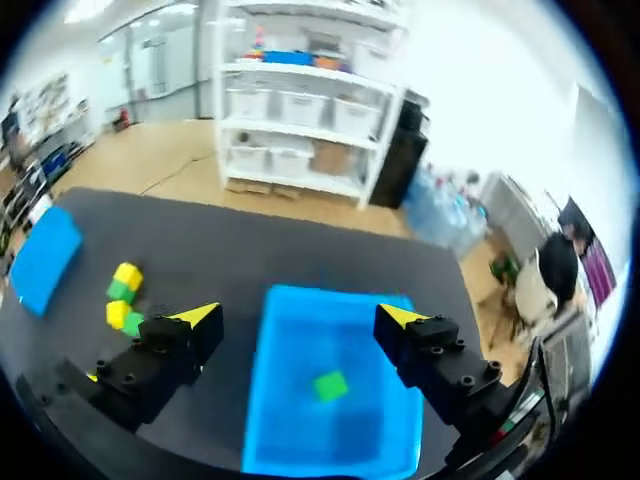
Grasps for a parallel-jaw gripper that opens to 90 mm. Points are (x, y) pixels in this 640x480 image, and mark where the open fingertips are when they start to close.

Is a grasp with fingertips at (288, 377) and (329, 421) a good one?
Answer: No

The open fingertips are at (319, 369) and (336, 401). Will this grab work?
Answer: Yes

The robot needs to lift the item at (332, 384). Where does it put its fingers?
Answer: [[305, 395], [344, 376]]

